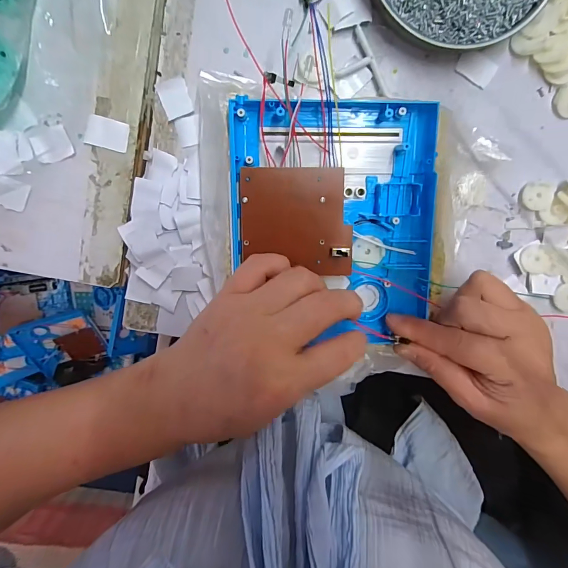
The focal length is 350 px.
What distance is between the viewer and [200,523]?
0.685ft

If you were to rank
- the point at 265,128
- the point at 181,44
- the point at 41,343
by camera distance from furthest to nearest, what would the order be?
1. the point at 41,343
2. the point at 181,44
3. the point at 265,128

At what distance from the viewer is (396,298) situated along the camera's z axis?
0.838ft

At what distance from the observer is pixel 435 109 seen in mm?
204

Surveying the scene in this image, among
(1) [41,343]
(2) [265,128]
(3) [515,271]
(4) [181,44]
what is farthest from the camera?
(1) [41,343]

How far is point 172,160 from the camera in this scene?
0.26 meters

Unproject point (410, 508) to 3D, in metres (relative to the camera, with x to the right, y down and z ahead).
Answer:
(0.080, 0.139, 0.231)

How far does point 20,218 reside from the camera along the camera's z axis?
0.26m

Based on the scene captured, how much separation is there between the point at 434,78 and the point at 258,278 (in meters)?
0.20

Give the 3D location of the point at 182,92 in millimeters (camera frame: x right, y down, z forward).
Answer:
(-74, -141, 247)

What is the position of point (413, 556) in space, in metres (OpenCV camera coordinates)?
(0.069, 0.142, 0.197)

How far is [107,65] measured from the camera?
234 millimetres

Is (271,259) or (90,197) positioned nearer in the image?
(271,259)

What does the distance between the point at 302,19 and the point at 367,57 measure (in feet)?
0.18

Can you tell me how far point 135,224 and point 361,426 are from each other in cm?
25.7

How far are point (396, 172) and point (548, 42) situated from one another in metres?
0.15

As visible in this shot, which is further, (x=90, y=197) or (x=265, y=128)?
(x=90, y=197)

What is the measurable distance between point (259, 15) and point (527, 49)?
198 millimetres

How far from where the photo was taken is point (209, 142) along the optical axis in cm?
22.9

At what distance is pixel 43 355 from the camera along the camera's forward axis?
741mm

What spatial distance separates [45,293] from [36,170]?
1.951 ft

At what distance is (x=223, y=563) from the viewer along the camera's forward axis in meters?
0.19

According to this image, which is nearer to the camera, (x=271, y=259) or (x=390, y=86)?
(x=271, y=259)
